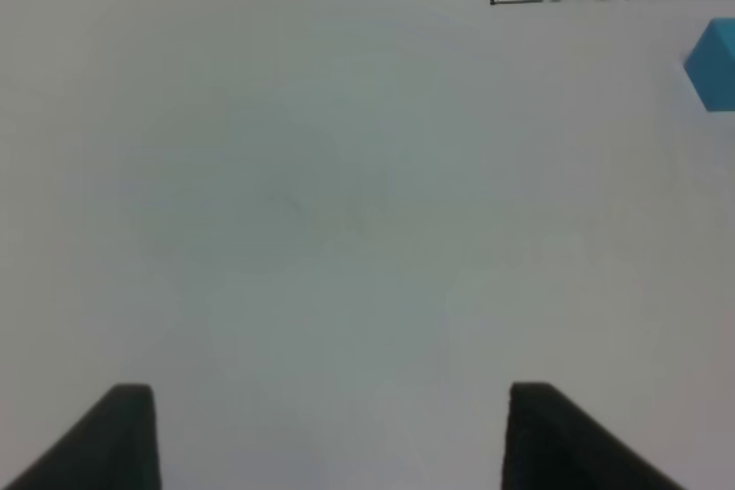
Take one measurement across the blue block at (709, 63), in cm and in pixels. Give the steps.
Real span ≈ 5.3 cm
Opposite edges: (709, 24), (709, 110)
Apparent span = 110 − 24 = 86 px
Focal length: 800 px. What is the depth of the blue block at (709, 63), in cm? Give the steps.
Distance from the camera = focal length × real span ÷ apparent span = 800 × 5.3 ÷ 86 = 49.3 cm
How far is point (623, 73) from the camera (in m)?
0.519
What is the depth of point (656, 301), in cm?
41.9
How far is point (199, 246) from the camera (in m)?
0.416
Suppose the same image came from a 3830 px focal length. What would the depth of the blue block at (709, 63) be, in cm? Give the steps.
Distance from the camera = focal length × real span ÷ apparent span = 3830 × 5.3 ÷ 86 = 236.0 cm
